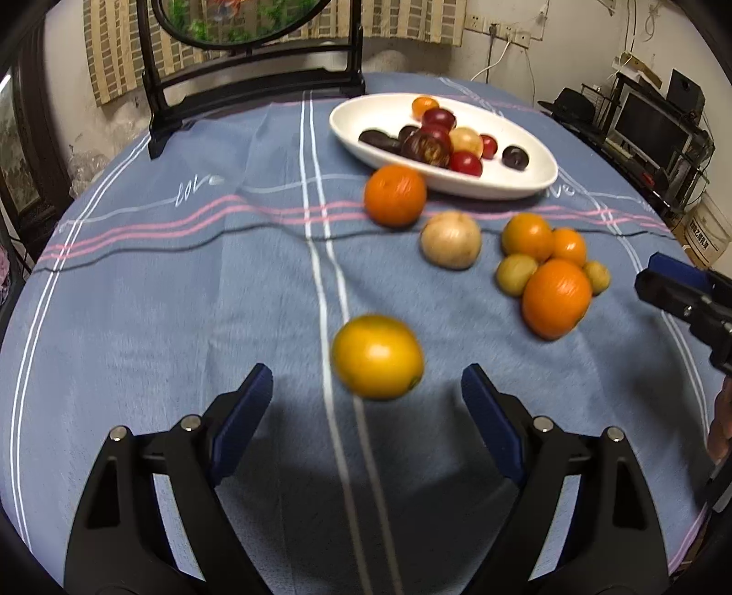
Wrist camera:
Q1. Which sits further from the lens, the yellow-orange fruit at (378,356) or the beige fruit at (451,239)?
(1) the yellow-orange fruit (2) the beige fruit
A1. (2) the beige fruit

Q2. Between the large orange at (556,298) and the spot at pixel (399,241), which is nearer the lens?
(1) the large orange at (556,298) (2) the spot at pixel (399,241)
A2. (1) the large orange at (556,298)

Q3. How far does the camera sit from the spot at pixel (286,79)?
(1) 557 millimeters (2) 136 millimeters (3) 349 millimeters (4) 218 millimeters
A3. (3) 349 millimeters

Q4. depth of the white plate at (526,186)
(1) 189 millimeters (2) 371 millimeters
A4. (1) 189 millimeters

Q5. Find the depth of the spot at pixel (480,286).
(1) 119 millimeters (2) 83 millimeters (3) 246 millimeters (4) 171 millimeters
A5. (4) 171 millimeters

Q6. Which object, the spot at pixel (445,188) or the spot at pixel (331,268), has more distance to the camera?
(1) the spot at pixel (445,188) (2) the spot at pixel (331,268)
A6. (1) the spot at pixel (445,188)

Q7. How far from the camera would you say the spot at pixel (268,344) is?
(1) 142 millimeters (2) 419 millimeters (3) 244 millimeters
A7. (1) 142 millimeters

